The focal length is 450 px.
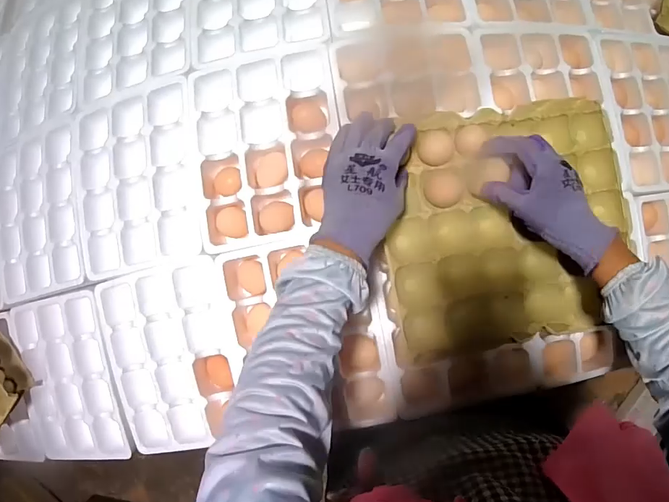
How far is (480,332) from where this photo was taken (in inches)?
20.12

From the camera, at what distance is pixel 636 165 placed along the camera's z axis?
1.730 ft

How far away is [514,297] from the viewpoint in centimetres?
49.5

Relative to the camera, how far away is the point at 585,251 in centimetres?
36.8

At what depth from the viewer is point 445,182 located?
484 millimetres

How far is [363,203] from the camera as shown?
411 millimetres

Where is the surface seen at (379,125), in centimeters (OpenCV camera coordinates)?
(4.6, -13.6, 46.6)

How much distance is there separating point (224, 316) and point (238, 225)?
0.116 m

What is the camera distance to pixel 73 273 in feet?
1.809

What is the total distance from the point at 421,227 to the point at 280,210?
0.178 metres

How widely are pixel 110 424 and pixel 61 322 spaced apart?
16.3cm

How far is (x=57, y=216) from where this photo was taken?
0.565 metres

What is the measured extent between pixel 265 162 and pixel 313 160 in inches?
2.45

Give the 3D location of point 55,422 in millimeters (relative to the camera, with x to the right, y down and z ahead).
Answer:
(-440, 239, 545)

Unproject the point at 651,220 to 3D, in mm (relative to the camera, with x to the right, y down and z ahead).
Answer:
(451, -59, 522)

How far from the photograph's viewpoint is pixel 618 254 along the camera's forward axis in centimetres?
36.0

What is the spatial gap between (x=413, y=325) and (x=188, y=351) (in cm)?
28.5

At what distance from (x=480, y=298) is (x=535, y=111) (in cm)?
24.4
